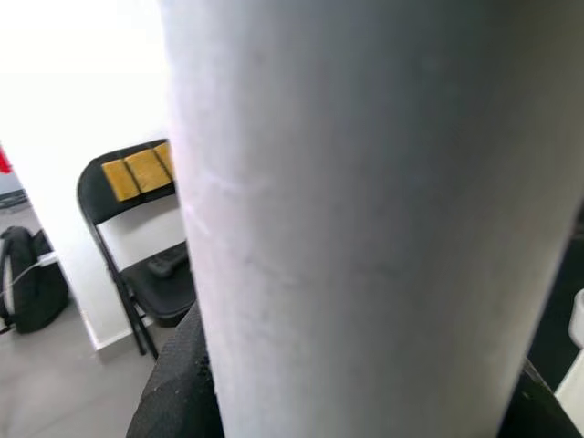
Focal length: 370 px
**So how far is the point at column 329, row 143 from the point at column 477, row 210? Report lengths in centimetres. Roughly is fine.**
2 centimetres

**What distance separates the point at column 142, row 399 from the point at column 242, row 147? Report lengths in centimetres. Roughly is fine.**
5 centimetres

**Depth estimate for the point at column 142, row 399, please. Report lengths in centimetres. Roughly is fine.**
6 centimetres

